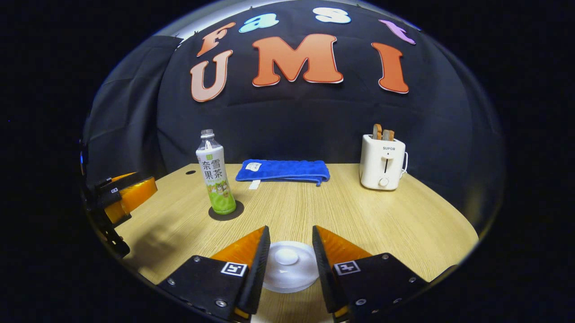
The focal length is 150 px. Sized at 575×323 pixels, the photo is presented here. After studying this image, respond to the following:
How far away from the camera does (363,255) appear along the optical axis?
0.071m

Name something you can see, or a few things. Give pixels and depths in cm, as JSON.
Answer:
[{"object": "teacup lid", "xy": [287, 264], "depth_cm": 11.2}, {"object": "counter", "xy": [359, 216], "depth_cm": 27.8}]

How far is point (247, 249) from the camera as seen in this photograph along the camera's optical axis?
0.091m

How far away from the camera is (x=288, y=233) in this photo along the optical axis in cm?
24.7

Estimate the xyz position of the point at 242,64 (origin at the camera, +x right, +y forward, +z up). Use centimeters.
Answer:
(-20.3, 47.3, 51.1)

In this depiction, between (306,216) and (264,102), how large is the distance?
20.63 inches

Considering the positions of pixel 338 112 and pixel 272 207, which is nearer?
pixel 272 207

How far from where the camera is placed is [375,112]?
0.491 meters

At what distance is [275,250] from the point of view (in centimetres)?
13.5

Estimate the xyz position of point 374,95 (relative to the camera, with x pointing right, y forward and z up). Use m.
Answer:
(0.358, 0.455, 0.330)

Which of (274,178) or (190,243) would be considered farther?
(274,178)

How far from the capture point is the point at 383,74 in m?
0.385

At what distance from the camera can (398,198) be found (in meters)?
0.308

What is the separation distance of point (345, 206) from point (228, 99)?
66.6 centimetres

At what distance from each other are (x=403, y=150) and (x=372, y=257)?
38.6 centimetres

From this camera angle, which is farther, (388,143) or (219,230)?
(388,143)

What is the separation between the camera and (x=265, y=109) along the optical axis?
576mm

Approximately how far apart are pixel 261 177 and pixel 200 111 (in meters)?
0.487
